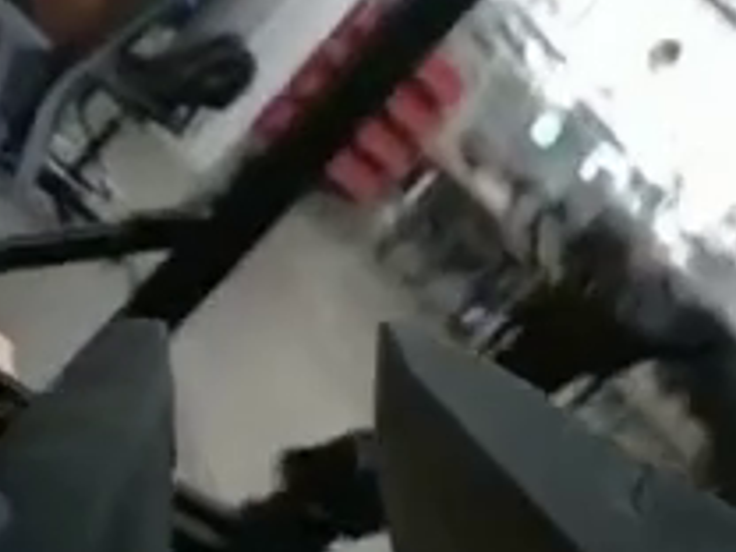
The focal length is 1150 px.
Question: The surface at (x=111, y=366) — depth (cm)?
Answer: 9.2 cm

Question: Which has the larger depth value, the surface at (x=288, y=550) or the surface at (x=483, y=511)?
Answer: the surface at (x=288, y=550)

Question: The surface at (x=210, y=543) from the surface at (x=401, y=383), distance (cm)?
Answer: 90.1 cm

